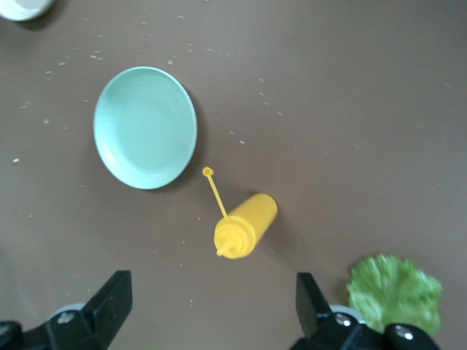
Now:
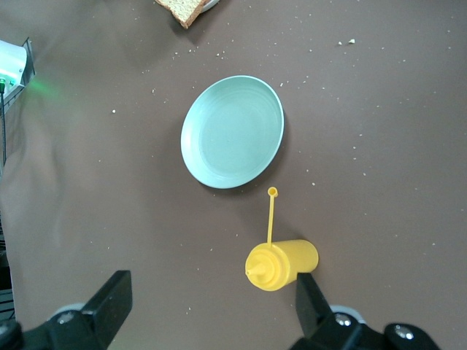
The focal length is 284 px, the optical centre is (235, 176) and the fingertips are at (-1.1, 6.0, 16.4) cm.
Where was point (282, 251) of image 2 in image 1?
[241, 217]
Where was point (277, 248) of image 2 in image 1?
[235, 217]
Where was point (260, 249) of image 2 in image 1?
[221, 226]
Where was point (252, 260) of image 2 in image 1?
[218, 239]
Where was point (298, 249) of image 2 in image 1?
[255, 207]
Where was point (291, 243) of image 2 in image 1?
[246, 204]
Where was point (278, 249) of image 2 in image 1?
[236, 217]
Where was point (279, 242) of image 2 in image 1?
[236, 210]
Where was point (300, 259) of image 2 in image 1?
[260, 214]
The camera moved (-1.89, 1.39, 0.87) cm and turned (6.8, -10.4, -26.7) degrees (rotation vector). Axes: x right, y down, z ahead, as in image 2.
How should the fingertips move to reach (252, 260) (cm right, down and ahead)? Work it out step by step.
In image 1: (218, 239)
Lens distortion: small
Corrected for the turn = (218, 239) rotated by (-6.8, 10.4, 26.7) degrees = (233, 271)
Disparity in x = 233 - 252 = -19 px
Pixels from centre = 233 - 235 = -2 px
Depth = (focal length × move right - pixels from centre × move ahead) / disparity = (284 × (-1.89) - (-2) × 0.87) / (-19) = (-536.76 - (-1.74)) / (-19) = -535.02 / (-19) = 28.2 cm
Right of the camera = (x - centre x) × depth / focal length = (252 - 235) × 28.2 / 284 = 1.7 cm
Down from the camera = (y - centre y) × depth / focal length = (260 - 176) × 28.2 / 284 = 8.3 cm
Offset = (right, down, depth) - fingertips = (1.7, 8.3, 28.2) - (-1.1, 6.0, 16.4) = (2.8, 2.3, 11.8) cm
Between the fingers? no
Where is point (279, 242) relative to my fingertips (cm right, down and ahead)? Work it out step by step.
In image 1: (236, 210)
Lens distortion: small, but the shift is too small to rely on once the turn is undone
Estimated depth ≈ 31.6 cm
Right of the camera ≈ 5.0 cm
Down from the camera ≈ 7.5 cm
Offset = (right, down, depth) - fingertips = (5.0, 7.5, 31.6) - (-1.1, 6.0, 16.4) = (6.1, 1.5, 15.2) cm
Between the fingers? no
